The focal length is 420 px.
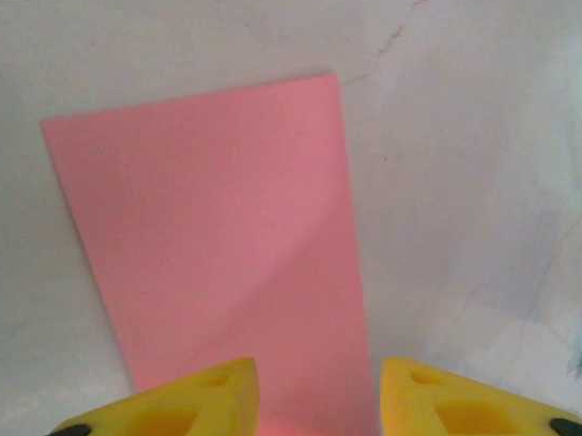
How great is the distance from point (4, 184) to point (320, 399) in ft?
0.497

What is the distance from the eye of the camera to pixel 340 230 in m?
0.178

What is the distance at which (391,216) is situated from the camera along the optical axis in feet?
0.643

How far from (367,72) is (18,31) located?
0.385 ft

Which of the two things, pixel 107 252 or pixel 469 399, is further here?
pixel 107 252

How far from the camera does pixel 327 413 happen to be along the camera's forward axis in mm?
197

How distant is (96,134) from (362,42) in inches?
4.12

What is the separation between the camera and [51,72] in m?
0.106

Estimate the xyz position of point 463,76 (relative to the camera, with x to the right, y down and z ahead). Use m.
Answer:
(0.088, -0.072, 0.209)

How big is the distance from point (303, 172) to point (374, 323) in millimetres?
91

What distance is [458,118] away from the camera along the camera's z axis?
0.699ft

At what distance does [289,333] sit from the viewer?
0.172 meters

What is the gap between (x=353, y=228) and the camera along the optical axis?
0.598 feet

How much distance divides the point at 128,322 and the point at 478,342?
0.787ft

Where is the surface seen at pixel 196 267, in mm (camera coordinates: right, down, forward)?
(-31, 16, 141)

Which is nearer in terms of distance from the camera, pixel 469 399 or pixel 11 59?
pixel 469 399

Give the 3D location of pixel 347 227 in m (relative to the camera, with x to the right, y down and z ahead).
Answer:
(0.024, 0.004, 0.180)

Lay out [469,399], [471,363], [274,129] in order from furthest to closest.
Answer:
1. [471,363]
2. [274,129]
3. [469,399]

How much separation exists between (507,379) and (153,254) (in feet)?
1.039

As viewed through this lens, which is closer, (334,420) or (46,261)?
(46,261)

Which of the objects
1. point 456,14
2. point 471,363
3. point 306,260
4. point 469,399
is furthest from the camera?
point 471,363

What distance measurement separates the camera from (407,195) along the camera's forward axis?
0.200 meters

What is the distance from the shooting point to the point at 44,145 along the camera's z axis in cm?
10.8
